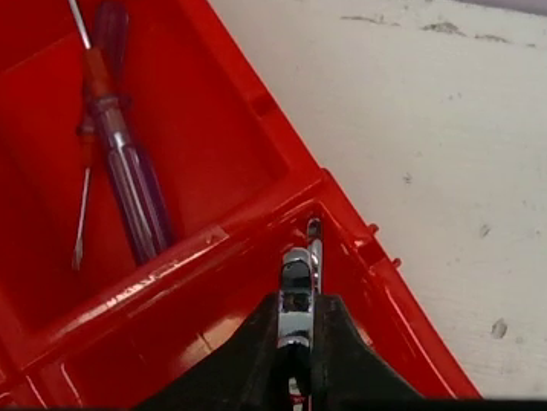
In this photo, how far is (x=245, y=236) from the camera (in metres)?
0.192

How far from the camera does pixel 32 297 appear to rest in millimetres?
212

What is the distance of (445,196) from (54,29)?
7.70 inches

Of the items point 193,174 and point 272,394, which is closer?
point 272,394

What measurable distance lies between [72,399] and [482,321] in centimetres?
17.0

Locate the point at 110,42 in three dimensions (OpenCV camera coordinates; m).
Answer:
(-0.073, -0.073, 0.281)

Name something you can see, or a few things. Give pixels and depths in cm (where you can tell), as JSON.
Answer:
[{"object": "silver wrench", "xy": [298, 278]}, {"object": "blue-handled screwdriver", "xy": [130, 182], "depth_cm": 25.3}, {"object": "red tray", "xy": [233, 66], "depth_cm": 20.7}]

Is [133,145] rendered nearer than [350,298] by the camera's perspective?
No

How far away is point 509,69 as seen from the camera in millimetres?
281

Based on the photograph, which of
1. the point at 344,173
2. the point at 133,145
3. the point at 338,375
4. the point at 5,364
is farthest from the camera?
the point at 344,173

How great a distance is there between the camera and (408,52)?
0.287 m

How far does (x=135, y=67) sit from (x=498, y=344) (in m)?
0.210

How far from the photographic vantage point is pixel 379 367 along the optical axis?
9.4cm

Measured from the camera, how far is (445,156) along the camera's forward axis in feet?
0.900

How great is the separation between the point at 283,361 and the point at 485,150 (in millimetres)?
200

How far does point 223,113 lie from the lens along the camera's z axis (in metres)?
0.279

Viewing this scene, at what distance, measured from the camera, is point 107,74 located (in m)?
0.261

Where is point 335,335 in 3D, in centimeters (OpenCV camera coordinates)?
(1.2, 2.4, 11.0)
